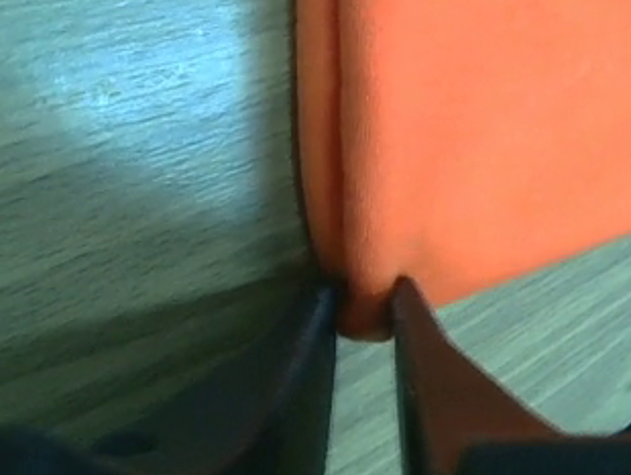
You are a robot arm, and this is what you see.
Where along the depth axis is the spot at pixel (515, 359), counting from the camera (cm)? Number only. 20.0
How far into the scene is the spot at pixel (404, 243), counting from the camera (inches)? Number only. 5.6
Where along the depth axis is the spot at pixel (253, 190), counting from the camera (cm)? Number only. 13.6
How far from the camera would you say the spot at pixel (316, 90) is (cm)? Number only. 13.1
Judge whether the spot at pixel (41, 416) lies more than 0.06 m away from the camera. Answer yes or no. Yes.
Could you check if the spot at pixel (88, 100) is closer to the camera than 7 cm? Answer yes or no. No.
